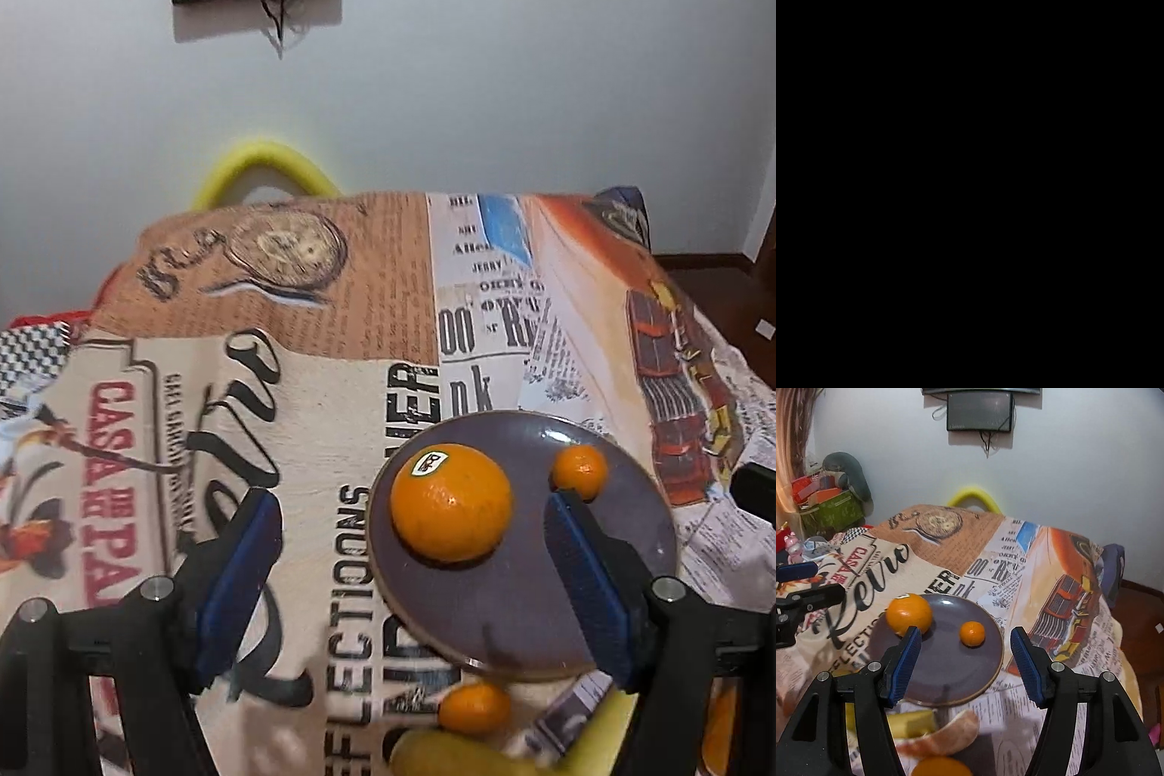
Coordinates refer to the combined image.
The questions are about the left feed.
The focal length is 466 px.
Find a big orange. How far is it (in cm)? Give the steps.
Location: (452, 502)
Opposite edges: (395, 476), (504, 531)
Size in the image = sqrt((504 - 395)^2 + (531 - 476)^2) = 122 px
Physical size ≈ 6.5 cm
Depth = focal length * physical size / size in the image = 466 * 6.5 / 122 = 24.8 cm
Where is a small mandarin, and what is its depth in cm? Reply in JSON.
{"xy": [579, 471], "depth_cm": 28.0}
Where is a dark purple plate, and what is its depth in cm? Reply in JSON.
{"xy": [530, 600], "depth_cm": 23.4}
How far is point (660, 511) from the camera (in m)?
0.265
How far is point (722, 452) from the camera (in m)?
0.311
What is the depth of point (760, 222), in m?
1.652
